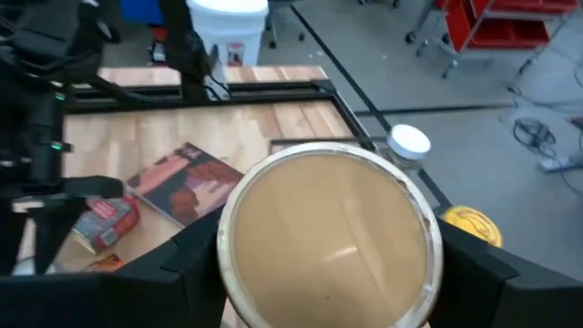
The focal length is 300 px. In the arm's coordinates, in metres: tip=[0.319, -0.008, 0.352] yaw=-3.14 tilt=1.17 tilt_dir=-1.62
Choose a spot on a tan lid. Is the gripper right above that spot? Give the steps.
Tan lid: pixel (328, 236)
Spot straight below the gripper: (321, 216)
Error right in the image: about -0.003 m
Error up in the image: about -0.022 m
Image right, in the arm's axes = (cos(yaw), sin(yaw)) = (cos(-3.14), sin(-3.14)) = (-1.000, -0.002)
Image up, in the arm's axes = (-sin(yaw), cos(yaw)) = (0.002, -1.000)
Move = error right * image right + error up * image up = -0.003 * (-1.000, -0.002) + (-0.022) * (0.002, -1.000) = (0.003, 0.022) m
Goal = tip + move = (0.319, -0.008) + (0.003, 0.022) = (0.322, 0.014) m
Distance to move = sqrt(0.003^2 + 0.022^2) = 0.022 m
Lined up (within 0.02 m)? 0.022 >= 0.02, so no
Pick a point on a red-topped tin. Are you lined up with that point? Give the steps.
Red-topped tin: pixel (103, 221)
Spot straight below the gripper: (321, 216)
Error right in the image: about -0.252 m
Error up in the image: about 0.183 m
Image right, in the arm's axes = (cos(yaw), sin(yaw)) = (cos(-3.14), sin(-3.14)) = (-1.000, -0.002)
Image up, in the arm's axes = (-sin(yaw), cos(yaw)) = (0.002, -1.000)
Move = error right * image right + error up * image up = -0.252 * (-1.000, -0.002) + 0.183 * (0.002, -1.000) = (0.252, -0.182) m
Goal = tip + move = (0.319, -0.008) + (0.252, -0.182) = (0.571, -0.190) m
Distance to move = sqrt(0.252^2 + (-0.182)^2) = 0.311 m
Lined up (within 0.02 m)? 0.311 >= 0.02, so no
